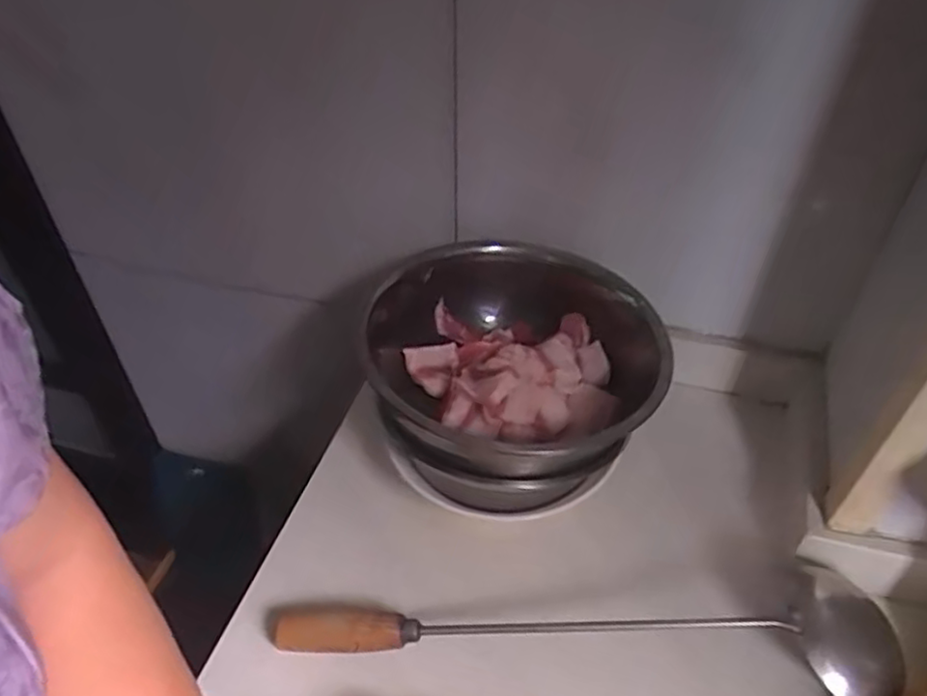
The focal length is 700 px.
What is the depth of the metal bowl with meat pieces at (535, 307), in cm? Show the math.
Opposite edges: (362, 357), (672, 357)
Real size ≈ 23.8 cm
Size in pixels = 672 - 362 = 310 px
Depth = focal length · real size / size in pixels = 700 · 23.8 / 310 = 53.7 cm
